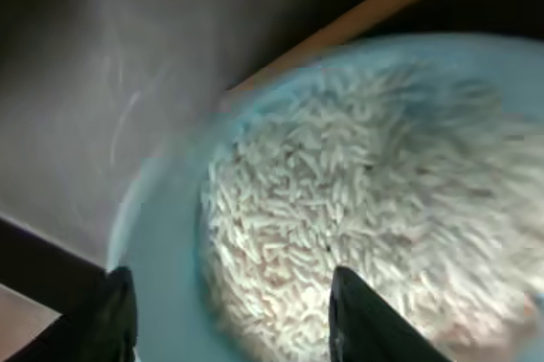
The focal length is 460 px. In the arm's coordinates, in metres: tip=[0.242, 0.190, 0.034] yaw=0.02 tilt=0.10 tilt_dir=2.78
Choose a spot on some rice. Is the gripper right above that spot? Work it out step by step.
Rice: pixel (386, 226)
Where the gripper would land: (239, 211)
Offset right in the image ≈ 0.040 m
Offset up in the image ≈ -0.001 m
Image right, in the arm's axes = (cos(yaw), sin(yaw)) = (cos(0.02), sin(0.02)) = (1.000, 0.020)
Image up, in the arm's axes = (-sin(yaw), cos(yaw)) = (-0.020, 1.000)
Move = offset right × image right + offset up × image up = 0.040 × (1.000, 0.020) + (-0.001) × (-0.020, 1.000) = (0.040, 0.000) m
New position = tip + move = (0.242, 0.190) + (0.040, 0.000) = (0.282, 0.190) m
Distance to move = √(0.040² + 0.000²) = 0.040 m
Lined up (within 0.02 m)? 0.040 ≥ 0.02, so no
